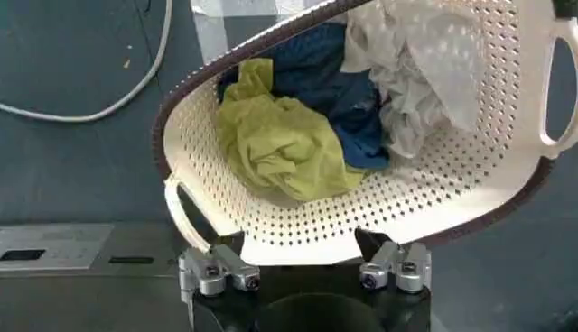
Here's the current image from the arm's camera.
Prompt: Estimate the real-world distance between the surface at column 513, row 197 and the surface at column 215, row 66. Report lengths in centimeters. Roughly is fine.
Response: 37 centimeters

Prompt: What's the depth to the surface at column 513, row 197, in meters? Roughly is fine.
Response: 0.36 meters

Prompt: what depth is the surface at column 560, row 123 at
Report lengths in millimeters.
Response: 565 millimeters

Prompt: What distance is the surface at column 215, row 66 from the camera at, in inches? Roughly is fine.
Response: 11 inches

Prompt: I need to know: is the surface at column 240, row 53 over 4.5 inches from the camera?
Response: yes

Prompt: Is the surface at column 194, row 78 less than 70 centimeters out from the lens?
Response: yes

